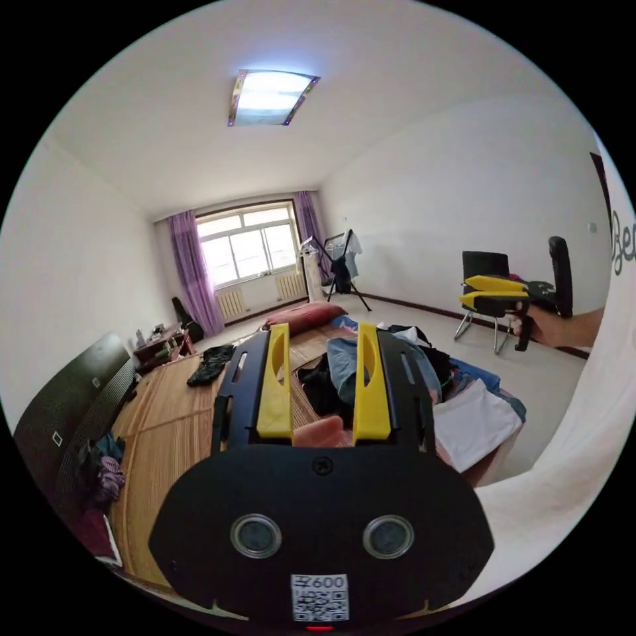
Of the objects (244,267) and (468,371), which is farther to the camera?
(244,267)

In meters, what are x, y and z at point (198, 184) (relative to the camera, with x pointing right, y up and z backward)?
(-2.566, 2.891, -2.707)

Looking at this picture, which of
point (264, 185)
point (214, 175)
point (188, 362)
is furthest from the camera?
point (264, 185)

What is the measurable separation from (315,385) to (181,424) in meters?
0.91

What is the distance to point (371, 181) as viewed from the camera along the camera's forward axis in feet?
10.14

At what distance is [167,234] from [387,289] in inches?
222.02

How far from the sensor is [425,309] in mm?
3099

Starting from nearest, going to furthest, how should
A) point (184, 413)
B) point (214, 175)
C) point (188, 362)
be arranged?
point (184, 413) → point (188, 362) → point (214, 175)

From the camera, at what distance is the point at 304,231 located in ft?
16.98

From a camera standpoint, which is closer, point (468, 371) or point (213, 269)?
point (468, 371)

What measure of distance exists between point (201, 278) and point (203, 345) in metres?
1.72

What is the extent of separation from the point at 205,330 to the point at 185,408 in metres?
3.90

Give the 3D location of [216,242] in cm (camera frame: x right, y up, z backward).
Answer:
(-288.5, 221.2, -434.0)

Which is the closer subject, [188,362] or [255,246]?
[188,362]

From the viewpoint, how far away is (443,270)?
2.55m

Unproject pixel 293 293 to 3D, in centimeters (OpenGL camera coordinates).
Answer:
(-86.7, 92.7, -552.7)

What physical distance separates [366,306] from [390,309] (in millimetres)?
498

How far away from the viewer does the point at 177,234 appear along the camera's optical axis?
3557mm

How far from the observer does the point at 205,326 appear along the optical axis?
429.5cm

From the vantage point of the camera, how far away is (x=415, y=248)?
288.3 centimetres

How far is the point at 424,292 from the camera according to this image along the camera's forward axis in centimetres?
303.1

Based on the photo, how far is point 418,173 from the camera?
86.90 inches

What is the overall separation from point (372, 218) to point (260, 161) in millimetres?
2612
